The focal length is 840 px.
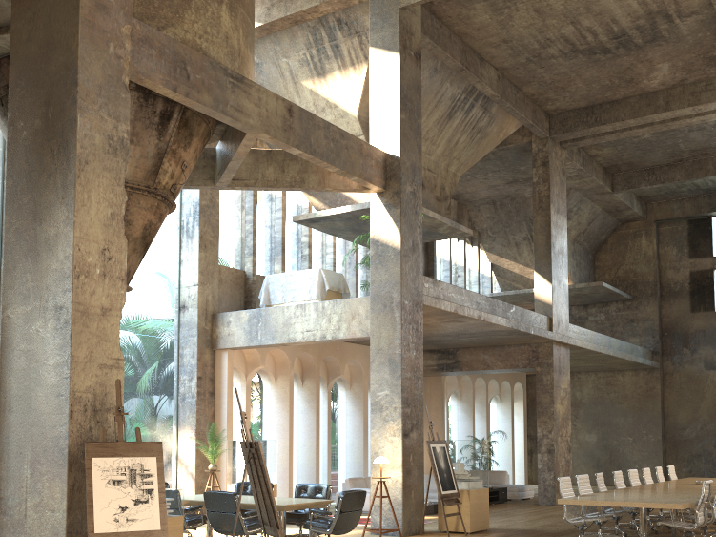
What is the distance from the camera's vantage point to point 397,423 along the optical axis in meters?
13.4

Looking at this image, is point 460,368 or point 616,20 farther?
point 460,368

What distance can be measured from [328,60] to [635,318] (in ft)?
52.4

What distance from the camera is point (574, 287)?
2583 cm

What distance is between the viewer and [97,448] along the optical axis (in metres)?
7.24

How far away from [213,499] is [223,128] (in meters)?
5.78

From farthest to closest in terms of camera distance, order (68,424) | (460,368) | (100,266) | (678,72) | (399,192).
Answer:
(460,368) > (678,72) > (399,192) > (100,266) > (68,424)

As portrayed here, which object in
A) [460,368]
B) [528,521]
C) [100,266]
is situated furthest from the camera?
[460,368]

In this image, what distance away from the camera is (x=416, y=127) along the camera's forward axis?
14.8m

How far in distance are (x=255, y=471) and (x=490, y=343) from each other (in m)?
12.1

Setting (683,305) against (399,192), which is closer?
(399,192)

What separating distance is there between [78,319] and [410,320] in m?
7.14

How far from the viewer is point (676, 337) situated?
89.8 ft

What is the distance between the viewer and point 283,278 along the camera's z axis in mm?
16559

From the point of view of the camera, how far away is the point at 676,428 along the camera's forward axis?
26.8 metres

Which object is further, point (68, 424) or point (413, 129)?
point (413, 129)

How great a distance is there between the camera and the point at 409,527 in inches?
519

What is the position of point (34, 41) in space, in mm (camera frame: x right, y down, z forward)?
(-3169, -2202, 8526)

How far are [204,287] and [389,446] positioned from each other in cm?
533

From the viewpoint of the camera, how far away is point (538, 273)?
20309 millimetres

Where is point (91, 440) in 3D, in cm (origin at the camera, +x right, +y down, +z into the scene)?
(-246, 157, 757)

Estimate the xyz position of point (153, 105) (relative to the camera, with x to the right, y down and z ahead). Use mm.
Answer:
(-2644, -2080, 11128)

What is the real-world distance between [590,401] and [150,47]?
22.0 meters
